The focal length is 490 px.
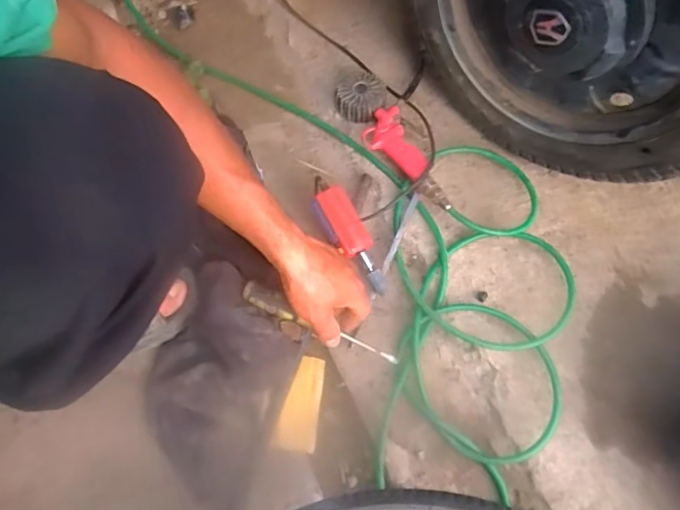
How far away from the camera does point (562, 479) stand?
1.868 feet

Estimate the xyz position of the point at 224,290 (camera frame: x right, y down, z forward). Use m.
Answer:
(-0.133, 0.041, 0.563)

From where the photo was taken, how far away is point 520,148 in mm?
687

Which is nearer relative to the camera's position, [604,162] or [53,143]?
[53,143]

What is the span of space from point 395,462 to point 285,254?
0.281 metres

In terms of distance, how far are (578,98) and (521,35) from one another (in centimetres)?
11.3

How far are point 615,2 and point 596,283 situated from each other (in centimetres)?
34.6

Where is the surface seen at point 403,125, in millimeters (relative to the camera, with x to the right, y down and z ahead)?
(90, -183, 698)

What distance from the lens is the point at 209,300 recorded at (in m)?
0.568

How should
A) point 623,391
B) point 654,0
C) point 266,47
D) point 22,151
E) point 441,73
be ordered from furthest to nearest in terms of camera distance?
1. point 266,47
2. point 441,73
3. point 623,391
4. point 654,0
5. point 22,151

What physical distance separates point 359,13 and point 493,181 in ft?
1.198

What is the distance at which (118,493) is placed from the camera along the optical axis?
0.548 m

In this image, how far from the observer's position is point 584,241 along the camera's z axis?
67.8 cm

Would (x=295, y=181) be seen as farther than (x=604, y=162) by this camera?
Yes

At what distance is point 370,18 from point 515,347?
56.9 cm

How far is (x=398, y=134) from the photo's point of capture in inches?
27.06

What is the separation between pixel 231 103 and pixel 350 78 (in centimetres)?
18.6

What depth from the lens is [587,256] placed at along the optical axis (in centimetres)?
67.1

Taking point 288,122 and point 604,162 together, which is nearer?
point 604,162

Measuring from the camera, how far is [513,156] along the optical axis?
70.5 cm

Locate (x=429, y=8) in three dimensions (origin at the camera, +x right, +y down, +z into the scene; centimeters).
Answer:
(11.5, -31.8, 63.4)

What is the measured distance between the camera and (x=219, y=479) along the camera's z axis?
0.555m

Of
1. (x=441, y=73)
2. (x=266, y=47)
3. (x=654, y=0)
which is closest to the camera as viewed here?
(x=654, y=0)
